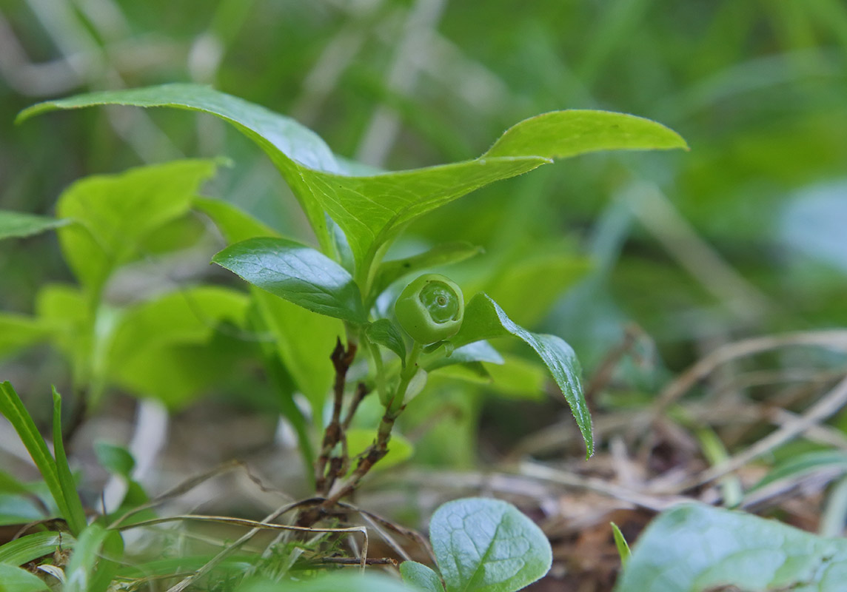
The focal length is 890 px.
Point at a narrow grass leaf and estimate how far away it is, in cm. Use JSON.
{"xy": [66, 474], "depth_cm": 7.9}
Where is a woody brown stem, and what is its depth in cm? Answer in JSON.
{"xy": [335, 420], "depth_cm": 8.5}
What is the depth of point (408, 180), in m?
0.07
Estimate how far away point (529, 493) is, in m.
0.11
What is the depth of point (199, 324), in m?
0.12
